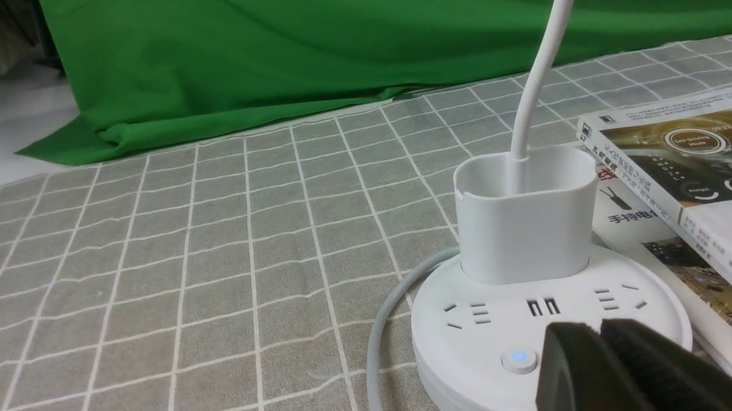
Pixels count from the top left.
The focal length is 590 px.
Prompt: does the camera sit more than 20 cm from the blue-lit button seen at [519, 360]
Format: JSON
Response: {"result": true}

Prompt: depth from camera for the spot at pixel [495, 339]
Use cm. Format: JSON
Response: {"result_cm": 28.3}

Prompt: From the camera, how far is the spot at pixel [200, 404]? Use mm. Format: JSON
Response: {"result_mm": 317}

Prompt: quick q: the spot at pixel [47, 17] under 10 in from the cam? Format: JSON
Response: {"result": false}

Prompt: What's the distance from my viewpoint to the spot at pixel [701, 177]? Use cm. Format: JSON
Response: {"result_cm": 36.1}

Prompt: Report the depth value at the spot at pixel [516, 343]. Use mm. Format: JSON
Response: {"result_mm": 280}

